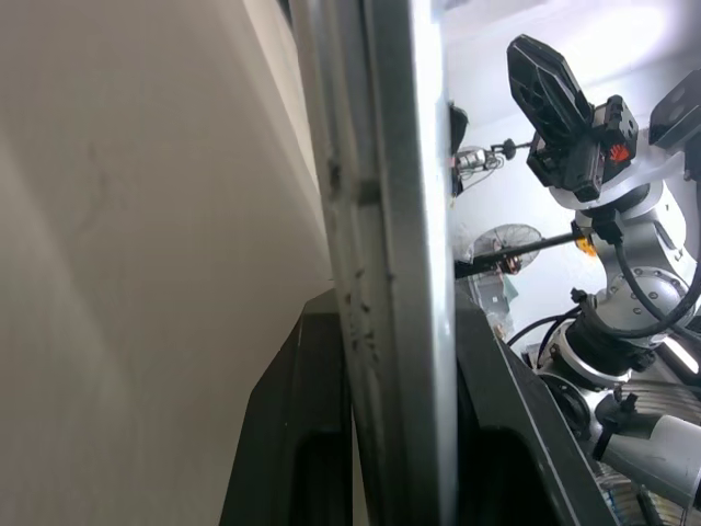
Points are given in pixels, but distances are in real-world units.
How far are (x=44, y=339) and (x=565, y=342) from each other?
384 millimetres

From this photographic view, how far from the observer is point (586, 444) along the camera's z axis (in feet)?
1.192

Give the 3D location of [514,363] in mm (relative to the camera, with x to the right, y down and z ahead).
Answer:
(26, 16, 68)

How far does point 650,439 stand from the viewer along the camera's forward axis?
1.124 feet

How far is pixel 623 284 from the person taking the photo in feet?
1.055

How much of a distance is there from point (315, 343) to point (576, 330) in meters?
0.360

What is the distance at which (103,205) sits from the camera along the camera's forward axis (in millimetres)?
91

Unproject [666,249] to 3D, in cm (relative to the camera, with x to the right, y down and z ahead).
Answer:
(21.7, -0.9, 28.9)

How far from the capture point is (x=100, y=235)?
0.290 ft

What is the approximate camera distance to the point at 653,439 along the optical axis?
0.341 metres

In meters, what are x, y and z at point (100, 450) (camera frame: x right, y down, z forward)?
(-0.044, 0.033, 0.075)

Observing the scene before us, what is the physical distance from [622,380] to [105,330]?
15.64 inches

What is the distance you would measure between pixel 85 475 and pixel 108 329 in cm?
2.6

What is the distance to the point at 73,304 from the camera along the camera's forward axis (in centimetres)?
8.0

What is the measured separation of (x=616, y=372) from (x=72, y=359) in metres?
0.391

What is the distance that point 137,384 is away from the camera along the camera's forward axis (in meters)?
0.083

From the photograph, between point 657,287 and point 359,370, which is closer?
point 359,370

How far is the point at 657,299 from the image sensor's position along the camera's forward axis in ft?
0.990

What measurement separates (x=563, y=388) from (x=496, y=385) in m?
0.353
